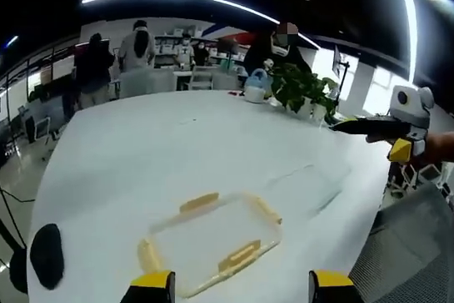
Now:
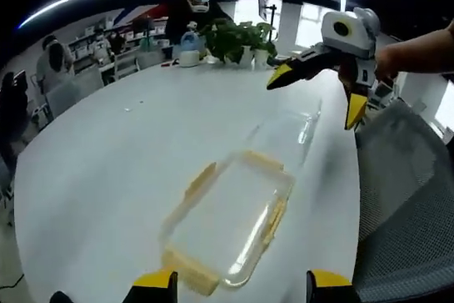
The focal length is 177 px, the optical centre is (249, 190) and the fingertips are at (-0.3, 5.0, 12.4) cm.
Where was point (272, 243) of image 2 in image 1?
[231, 279]
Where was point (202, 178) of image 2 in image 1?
[200, 201]
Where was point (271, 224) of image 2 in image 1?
[233, 262]
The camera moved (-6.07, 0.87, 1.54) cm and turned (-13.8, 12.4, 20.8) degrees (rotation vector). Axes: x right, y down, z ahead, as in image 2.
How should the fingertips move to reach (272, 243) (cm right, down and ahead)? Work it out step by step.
Same point in image 1: (231, 279)
Lens distortion: small
Without the rotation = (231, 279) rotated by (13.8, -12.4, -20.8) degrees = (219, 240)
Parallax in x = 219 - 272 = -53 px
Pixels from centre = 219 - 249 = -30 px
Depth = (focal length · move right - pixels from centre · move ahead) / parallax = (177 · (-6.07) - (-30) · 1.54) / (-53) = (-1074.39 - (-46.2)) / (-53) = -1028.19 / (-53) = 19.4 cm
Right of the camera ≈ 2.6 cm
Down from the camera ≈ 6.1 cm
Offset = (right, down, depth) - fingertips = (2.6, 6.1, 19.4) - (-0.3, 5.0, 12.4) = (2.9, 1.1, 7.0) cm
Would closing now pinch that exact spot? no
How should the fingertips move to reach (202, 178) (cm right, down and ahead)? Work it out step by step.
Same point in image 1: (200, 201)
Lens distortion: small
Without the rotation = (200, 201) rotated by (13.8, -12.4, -20.8) degrees = (156, 184)
Parallax in x = 156 - 202 = -46 px
Pixels from centre = 156 - 249 = -93 px
Depth = (focal length · move right - pixels from centre · move ahead) / parallax = (177 · (-6.07) - (-93) · 1.54) / (-46) = (-1074.39 - (-143.22)) / (-46) = -931.17 / (-46) = 20.2 cm
Right of the camera = (x - centre x) · depth / focal length = (202 - 249) · 20.2 / 177 = -5.4 cm
Down from the camera = (y - centre y) · depth / focal length = (178 - 190) · 20.2 / 177 = -1.4 cm
Offset = (right, down, depth) - fingertips = (-5.4, -1.4, 20.2) - (-0.3, 5.0, 12.4) = (-5.1, -6.4, 7.8) cm
Would closing now pinch that exact spot? no
